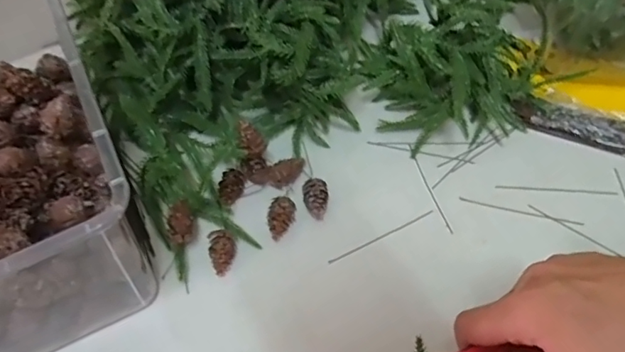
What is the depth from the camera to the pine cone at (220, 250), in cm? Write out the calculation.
Opposite edges: (219, 229), (223, 276)
True span across the line of sight ≈ 3.8 cm
Span in the image = sqrt((223 - 219)^2 + (276 - 229)^2) = 47 px
Focal length ≈ 510 px
Distance from the camera = focal length * true span / span in the image = 510 * 3.8 / 47 = 41.2 cm
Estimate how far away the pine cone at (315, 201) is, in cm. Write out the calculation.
Opposite edges: (313, 177), (318, 220)
True span across the line of sight ≈ 3.7 cm
Span in the image = sqrt((318 - 313)^2 + (220 - 177)^2) = 43 px
Distance from the camera = focal length * true span / span in the image = 510 * 3.7 / 43 = 43.9 cm
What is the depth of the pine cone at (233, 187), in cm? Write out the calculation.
Opposite edges: (230, 168), (230, 205)
True span across the line of sight ≈ 3.4 cm
Span in the image = 205 - 168 = 37 px
Distance from the camera = focal length * true span / span in the image = 510 * 3.4 / 37 = 46.9 cm
